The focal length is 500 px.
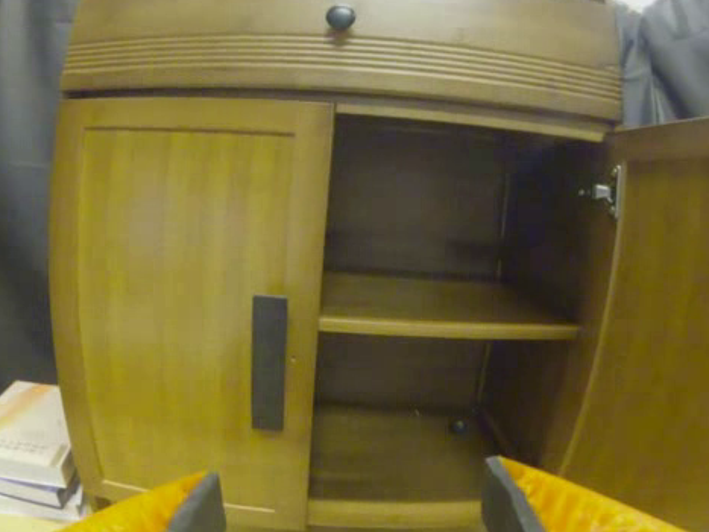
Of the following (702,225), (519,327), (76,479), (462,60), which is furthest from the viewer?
(76,479)

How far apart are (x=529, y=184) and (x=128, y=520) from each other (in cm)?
68.3

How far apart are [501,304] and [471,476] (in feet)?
0.991

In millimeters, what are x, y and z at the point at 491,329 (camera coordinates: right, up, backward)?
(139, -73, -476)

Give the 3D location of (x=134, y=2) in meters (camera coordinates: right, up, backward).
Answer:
(-0.233, 0.314, -0.404)

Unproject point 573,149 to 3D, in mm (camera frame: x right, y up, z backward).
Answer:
(258, 152, -515)

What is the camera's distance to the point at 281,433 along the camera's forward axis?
0.489 metres

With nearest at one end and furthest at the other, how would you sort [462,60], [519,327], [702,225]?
[702,225] → [462,60] → [519,327]

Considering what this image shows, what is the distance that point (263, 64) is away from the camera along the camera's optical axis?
417mm

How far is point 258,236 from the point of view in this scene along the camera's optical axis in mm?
449

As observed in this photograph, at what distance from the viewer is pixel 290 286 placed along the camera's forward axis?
0.457 meters

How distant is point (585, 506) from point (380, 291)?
1.736 ft

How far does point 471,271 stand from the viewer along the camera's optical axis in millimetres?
823

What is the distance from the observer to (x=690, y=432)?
0.272 m

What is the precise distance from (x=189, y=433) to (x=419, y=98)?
1.530 feet

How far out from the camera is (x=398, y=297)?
1.983ft

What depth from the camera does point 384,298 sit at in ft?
1.930

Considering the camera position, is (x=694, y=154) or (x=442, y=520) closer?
(x=694, y=154)

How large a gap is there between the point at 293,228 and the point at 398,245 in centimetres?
39.1

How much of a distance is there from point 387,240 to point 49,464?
65.9cm

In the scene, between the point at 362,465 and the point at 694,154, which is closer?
the point at 694,154

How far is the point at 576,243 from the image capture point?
1.653ft

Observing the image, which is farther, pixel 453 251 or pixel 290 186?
pixel 453 251
